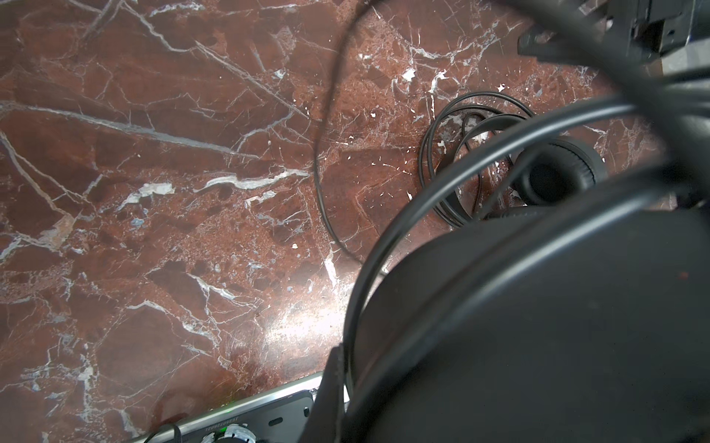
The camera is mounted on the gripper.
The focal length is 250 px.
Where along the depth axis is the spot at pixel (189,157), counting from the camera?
Around 11 in
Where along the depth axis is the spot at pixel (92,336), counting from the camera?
Around 10 in
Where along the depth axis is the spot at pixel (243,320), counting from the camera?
Around 11 in
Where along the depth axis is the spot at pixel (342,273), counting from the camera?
Around 13 in
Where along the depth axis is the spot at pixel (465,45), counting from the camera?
Around 15 in
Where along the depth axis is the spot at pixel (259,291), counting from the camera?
Around 12 in
